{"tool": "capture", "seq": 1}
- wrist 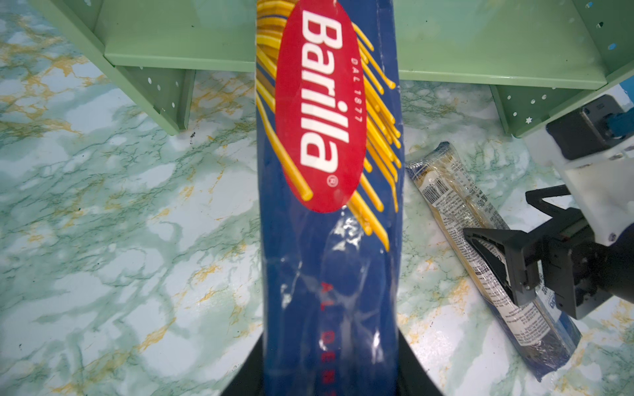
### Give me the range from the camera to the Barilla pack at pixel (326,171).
Approximately 67 mm.

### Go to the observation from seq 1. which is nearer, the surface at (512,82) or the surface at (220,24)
Going with the surface at (220,24).

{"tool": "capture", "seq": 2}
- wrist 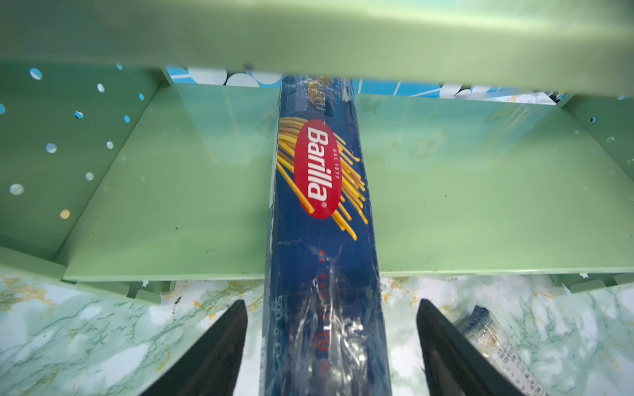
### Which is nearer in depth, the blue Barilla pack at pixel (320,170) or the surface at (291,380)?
The surface at (291,380), it seems.

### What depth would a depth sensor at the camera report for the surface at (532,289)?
That's 289 mm.

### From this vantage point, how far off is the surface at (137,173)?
Approximately 183 mm.

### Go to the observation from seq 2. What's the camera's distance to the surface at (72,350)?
Estimated at 219 mm.

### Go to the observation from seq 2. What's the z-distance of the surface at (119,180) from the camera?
Close to 179 mm.

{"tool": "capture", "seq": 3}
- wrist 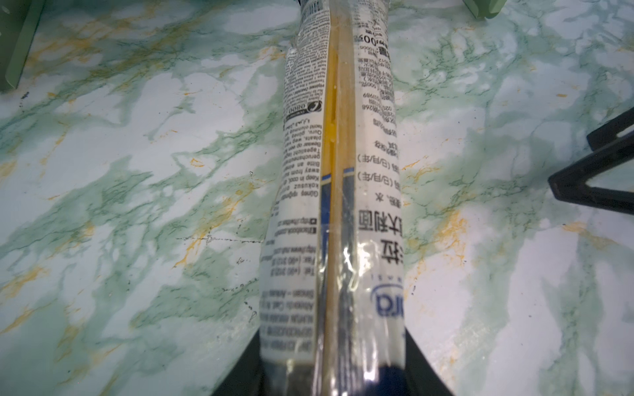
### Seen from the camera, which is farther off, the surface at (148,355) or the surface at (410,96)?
I'd go with the surface at (410,96).

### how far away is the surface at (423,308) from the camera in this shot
Looks like 155 mm.

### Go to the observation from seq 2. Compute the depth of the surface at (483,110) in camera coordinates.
Its depth is about 272 mm.

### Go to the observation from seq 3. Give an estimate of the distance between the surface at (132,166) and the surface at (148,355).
Close to 131 mm.

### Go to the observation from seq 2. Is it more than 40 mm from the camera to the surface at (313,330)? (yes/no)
Yes.

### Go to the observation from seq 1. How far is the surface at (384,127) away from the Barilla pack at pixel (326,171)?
The distance is about 28 mm.

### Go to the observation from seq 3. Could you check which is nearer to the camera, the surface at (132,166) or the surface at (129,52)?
It looks like the surface at (132,166) is nearer.

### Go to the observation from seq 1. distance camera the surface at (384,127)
Estimated at 79 mm.

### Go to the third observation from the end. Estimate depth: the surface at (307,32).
77 mm, roughly.

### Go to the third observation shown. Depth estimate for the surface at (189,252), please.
Somewhere near 160 mm.

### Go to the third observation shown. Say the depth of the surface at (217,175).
It's 182 mm away.

